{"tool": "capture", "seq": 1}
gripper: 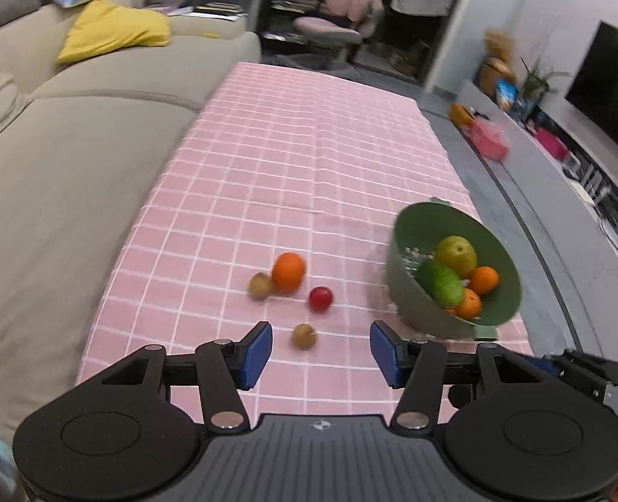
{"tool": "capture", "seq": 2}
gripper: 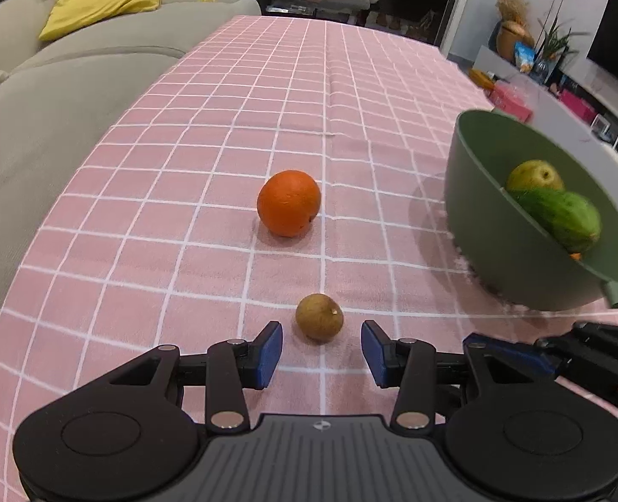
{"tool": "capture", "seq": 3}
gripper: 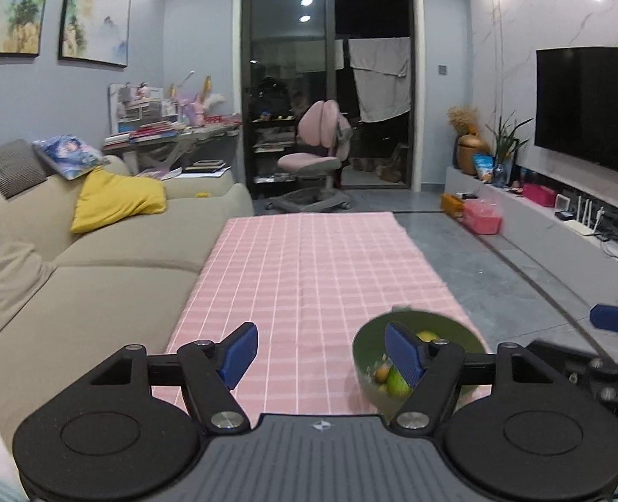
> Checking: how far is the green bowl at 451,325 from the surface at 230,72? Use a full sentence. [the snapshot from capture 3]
The estimated distance from the surface at 230,72 to the green bowl at 451,325 is 2908 millimetres.
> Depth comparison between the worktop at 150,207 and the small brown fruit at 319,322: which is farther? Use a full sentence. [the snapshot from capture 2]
Between the worktop at 150,207 and the small brown fruit at 319,322, the one lying at greater depth is the worktop.
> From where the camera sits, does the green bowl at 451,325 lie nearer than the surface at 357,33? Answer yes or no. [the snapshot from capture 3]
Yes
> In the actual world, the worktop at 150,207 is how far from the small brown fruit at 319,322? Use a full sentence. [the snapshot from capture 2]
The direct distance between the worktop at 150,207 and the small brown fruit at 319,322 works out to 156 millimetres.
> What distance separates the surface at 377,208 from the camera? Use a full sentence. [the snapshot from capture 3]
Measured from the camera, the surface at 377,208 is 2620 millimetres away.
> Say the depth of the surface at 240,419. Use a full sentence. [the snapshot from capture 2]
The estimated depth of the surface at 240,419 from the camera is 61 millimetres.
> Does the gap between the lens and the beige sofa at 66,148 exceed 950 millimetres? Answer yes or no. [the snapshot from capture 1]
No
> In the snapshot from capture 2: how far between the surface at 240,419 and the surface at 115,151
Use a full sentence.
The surface at 240,419 and the surface at 115,151 are 295 millimetres apart.
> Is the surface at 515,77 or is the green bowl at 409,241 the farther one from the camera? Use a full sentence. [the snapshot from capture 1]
For the surface at 515,77 versus the green bowl at 409,241, the deeper object is the surface at 515,77.
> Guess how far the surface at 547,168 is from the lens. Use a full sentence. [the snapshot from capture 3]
From where the picture was taken, the surface at 547,168 is about 1657 millimetres away.
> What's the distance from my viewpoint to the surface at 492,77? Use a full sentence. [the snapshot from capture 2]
Along the camera's viewing axis, the surface at 492,77 is 1777 millimetres out.
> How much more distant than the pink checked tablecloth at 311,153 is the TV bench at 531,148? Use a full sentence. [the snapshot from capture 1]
From the viewpoint, the TV bench at 531,148 is farther than the pink checked tablecloth at 311,153 by approximately 996 millimetres.
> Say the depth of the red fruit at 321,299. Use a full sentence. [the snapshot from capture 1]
Relative to the camera, the red fruit at 321,299 sits at a depth of 343 millimetres.
